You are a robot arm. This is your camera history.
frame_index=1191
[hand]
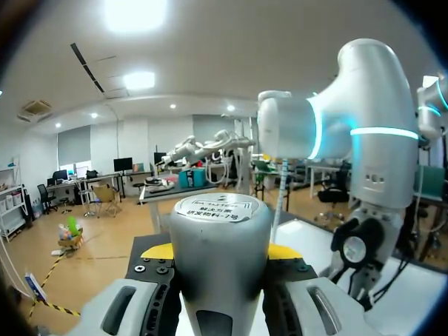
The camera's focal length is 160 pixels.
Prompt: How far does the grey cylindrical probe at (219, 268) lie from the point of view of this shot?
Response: around 0.06 metres

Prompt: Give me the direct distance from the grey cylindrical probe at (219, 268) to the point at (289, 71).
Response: around 3.36 metres

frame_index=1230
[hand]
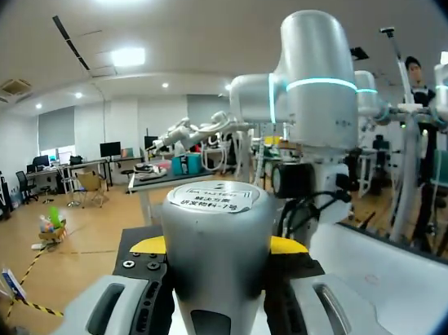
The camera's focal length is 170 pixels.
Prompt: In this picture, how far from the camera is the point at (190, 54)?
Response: around 2.59 metres

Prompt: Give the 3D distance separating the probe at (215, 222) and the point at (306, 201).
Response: around 0.15 metres

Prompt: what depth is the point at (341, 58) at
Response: around 0.14 metres

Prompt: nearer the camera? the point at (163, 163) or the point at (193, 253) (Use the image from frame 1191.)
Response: the point at (193, 253)

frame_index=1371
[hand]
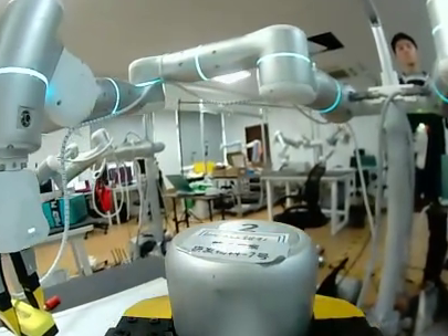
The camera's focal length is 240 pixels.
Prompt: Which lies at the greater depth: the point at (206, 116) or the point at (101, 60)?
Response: the point at (206, 116)

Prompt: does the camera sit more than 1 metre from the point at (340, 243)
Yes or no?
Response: yes

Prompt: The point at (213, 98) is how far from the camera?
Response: around 4.73 metres

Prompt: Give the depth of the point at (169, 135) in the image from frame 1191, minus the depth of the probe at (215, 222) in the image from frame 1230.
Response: 4.60 metres

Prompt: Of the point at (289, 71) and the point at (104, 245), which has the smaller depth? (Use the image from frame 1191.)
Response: the point at (104, 245)

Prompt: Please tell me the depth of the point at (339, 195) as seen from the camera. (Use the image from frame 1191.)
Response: around 1.71 metres

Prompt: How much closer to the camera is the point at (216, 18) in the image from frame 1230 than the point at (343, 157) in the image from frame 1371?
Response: 2.47 metres

